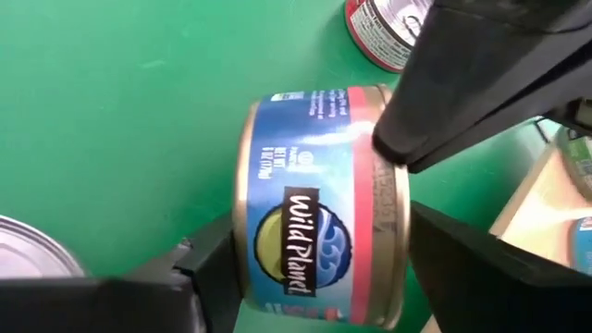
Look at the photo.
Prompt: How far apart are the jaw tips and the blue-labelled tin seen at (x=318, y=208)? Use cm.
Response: Approximately 3.2 cm

